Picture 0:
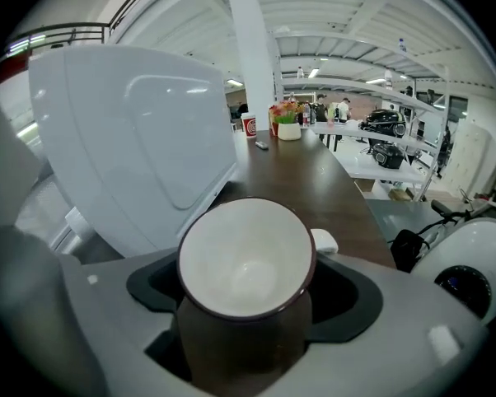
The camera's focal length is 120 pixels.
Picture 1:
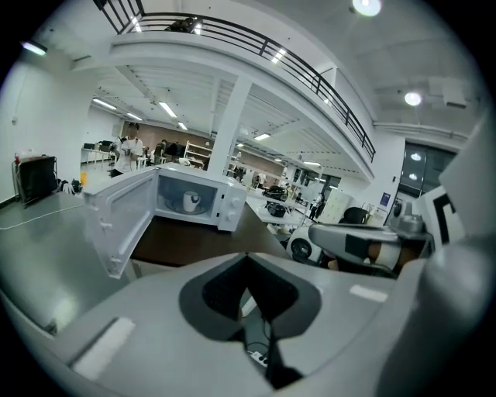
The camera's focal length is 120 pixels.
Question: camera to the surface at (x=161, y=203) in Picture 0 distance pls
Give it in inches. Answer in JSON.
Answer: {"result_in": 4.9}

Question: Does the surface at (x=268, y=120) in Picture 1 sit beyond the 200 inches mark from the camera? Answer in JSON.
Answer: {"result": false}

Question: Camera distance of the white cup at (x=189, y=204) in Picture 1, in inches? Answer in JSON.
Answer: {"result_in": 20.9}

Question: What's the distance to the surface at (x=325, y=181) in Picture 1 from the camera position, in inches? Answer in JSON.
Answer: {"result_in": 199.3}

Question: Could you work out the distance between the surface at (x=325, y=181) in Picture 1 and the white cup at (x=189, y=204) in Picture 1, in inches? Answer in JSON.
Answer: {"result_in": 243.0}

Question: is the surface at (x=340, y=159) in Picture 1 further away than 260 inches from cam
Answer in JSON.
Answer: {"result": false}

